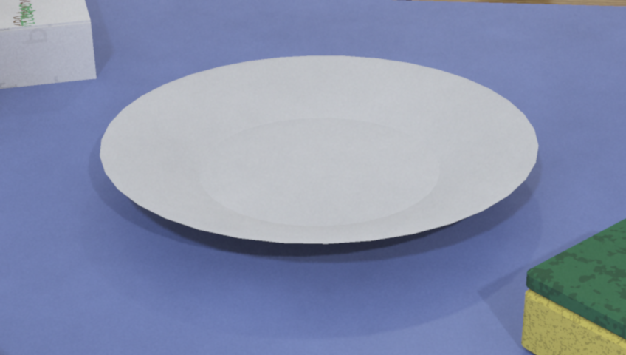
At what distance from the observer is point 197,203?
0.420m

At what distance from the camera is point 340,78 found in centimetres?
51.2

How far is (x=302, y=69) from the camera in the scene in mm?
516

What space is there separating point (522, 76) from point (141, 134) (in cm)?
18.4

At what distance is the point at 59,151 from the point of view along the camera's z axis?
0.481 m

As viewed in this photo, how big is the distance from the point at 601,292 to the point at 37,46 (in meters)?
0.301

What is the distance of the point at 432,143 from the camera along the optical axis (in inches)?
18.59

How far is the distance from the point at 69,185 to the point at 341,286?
0.126 metres

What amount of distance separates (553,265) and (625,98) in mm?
197

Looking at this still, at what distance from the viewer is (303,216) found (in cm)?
42.3

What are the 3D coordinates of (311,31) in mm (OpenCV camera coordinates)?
(-1, -73, 602)

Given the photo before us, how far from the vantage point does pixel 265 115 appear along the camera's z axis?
496 mm

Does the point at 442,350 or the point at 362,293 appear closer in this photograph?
the point at 442,350

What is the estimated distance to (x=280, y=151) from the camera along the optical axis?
0.469 meters

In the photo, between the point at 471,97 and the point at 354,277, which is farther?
the point at 471,97

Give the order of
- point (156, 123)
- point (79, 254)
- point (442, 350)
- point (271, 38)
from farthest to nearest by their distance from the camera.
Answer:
1. point (271, 38)
2. point (156, 123)
3. point (79, 254)
4. point (442, 350)

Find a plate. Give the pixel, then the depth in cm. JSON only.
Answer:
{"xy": [319, 149], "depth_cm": 47.1}

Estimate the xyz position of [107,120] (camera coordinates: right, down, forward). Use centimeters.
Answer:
(-8.7, -2.4, 50.8)
